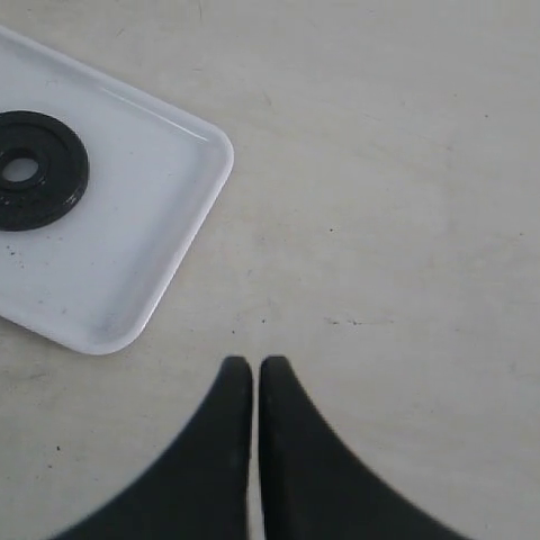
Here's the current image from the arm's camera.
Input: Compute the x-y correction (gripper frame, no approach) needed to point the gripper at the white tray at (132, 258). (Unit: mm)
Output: It's 89 millimeters left and 69 millimeters down.
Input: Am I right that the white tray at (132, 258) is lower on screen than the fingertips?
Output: No.
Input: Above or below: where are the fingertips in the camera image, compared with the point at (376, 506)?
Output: The fingertips appear above the point at (376, 506) in the camera image.
